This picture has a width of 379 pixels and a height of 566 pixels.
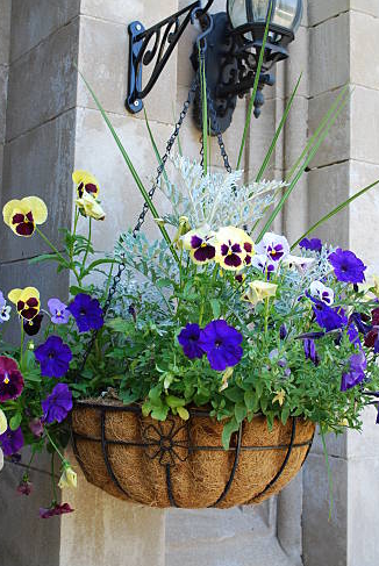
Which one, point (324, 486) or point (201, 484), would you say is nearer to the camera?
point (201, 484)

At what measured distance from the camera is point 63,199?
6.70ft

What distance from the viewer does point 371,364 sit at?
1.66m

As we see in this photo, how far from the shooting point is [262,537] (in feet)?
8.70

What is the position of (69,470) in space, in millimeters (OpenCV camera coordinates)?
(-237, 369, 1658)

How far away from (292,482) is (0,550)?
0.95m

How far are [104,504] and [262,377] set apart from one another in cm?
70

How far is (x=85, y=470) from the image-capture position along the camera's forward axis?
5.82 ft

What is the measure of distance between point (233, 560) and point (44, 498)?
0.79 m

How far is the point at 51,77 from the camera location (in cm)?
214

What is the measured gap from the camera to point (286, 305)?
1.62m

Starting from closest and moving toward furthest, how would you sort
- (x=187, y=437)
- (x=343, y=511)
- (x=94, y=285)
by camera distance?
1. (x=187, y=437)
2. (x=94, y=285)
3. (x=343, y=511)

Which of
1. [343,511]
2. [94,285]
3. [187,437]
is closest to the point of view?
[187,437]

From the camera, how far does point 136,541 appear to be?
2034mm

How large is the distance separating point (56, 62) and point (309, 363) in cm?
107

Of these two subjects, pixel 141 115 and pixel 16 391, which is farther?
pixel 141 115

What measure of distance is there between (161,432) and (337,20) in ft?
5.52

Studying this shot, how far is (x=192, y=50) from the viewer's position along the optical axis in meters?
2.53

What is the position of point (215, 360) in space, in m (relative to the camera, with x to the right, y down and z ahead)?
(0.04, 0.13, 1.41)

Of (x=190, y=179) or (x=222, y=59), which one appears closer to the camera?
(x=190, y=179)

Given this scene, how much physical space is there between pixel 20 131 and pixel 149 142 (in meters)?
0.42

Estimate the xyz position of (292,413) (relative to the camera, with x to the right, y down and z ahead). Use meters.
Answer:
(0.20, 0.25, 1.60)

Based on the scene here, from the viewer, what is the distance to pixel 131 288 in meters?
1.76
